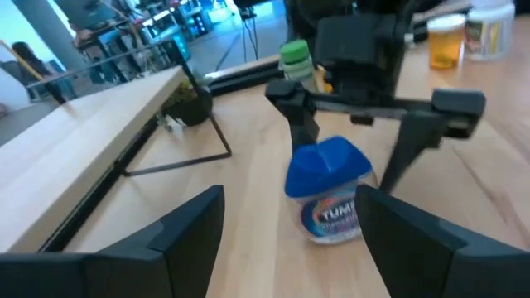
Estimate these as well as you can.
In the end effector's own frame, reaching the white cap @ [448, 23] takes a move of 24.3 centimetres right, 9.8 centimetres up and 31.6 centimetres forward.
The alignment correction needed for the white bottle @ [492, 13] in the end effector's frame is 28.4 centimetres right and 10.7 centimetres up.
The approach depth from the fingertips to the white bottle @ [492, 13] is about 29.4 centimetres.
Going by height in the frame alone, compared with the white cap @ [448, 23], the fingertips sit lower.
